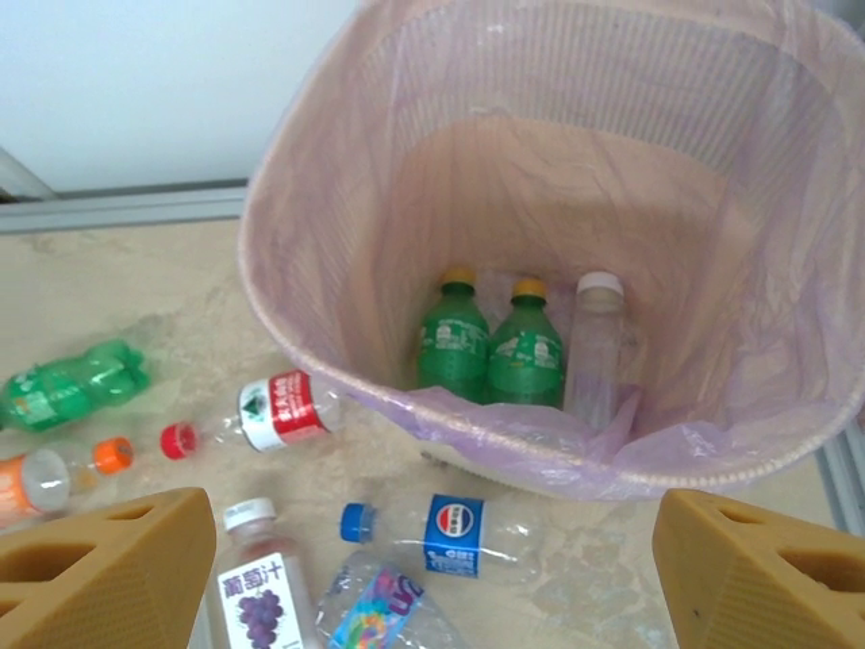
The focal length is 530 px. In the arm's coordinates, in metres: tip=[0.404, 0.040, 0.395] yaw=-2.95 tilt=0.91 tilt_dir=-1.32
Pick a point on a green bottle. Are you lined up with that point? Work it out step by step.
Green bottle: pixel (527, 368)
Spot straight below the gripper: (474, 558)
Gap right in the image ≈ 0.048 m
Gap up in the image ≈ 0.141 m
Image right, in the arm's axes = (cos(yaw), sin(yaw)) = (cos(-2.95), sin(-2.95)) = (-0.982, -0.190)
Image up, in the arm's axes = (-sin(yaw), cos(yaw)) = (0.190, -0.982)
Move = gap right × image right + gap up × image up = 0.048 × (-0.982, -0.190) + 0.141 × (0.190, -0.982) = (-0.020, -0.148) m
Goal = tip + move = (0.404, 0.040) + (-0.020, -0.148) = (0.384, -0.108) m
Distance to move = √((-0.020)² + (-0.148)²) = 0.149 m
Lined up (within 0.02 m)? 0.149 ≥ 0.02, so no
